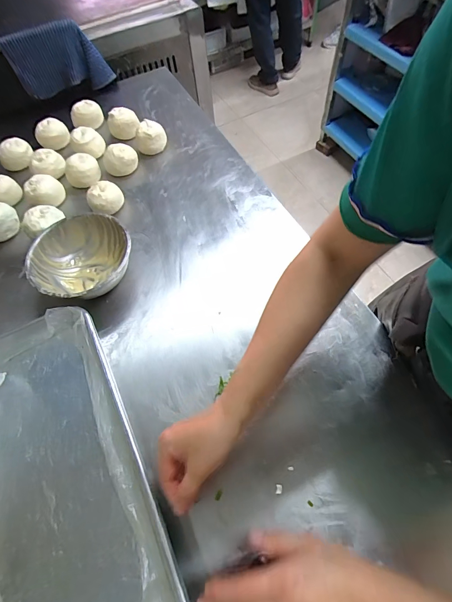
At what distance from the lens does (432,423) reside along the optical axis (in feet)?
1.356

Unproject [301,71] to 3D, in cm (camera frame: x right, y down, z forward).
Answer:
(57.0, -172.8, 236.5)

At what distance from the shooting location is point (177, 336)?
1.707ft

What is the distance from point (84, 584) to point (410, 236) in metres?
0.509

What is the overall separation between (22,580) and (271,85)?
9.335ft

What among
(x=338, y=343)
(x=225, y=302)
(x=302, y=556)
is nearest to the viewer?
(x=302, y=556)

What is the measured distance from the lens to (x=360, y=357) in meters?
0.463

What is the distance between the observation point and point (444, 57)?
0.178 meters

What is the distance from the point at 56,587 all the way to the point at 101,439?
0.521ft

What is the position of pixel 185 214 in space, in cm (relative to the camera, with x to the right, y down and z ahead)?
(-8.2, -17.6, 63.5)

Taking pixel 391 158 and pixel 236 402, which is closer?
pixel 391 158

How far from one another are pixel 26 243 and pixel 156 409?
0.468 meters

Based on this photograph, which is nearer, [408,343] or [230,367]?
[408,343]

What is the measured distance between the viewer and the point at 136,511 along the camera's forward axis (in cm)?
38.2

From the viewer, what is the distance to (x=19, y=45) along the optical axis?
77.0 centimetres

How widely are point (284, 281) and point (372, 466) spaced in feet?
0.883

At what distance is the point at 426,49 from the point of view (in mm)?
190

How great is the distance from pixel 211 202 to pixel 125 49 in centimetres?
78.4

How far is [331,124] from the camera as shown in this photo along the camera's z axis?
68.42 inches

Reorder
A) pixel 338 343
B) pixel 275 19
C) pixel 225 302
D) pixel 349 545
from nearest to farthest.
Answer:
pixel 349 545 < pixel 338 343 < pixel 225 302 < pixel 275 19

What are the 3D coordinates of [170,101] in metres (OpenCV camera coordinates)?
(-0.148, -0.536, 0.841)

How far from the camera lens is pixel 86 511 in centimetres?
39.7
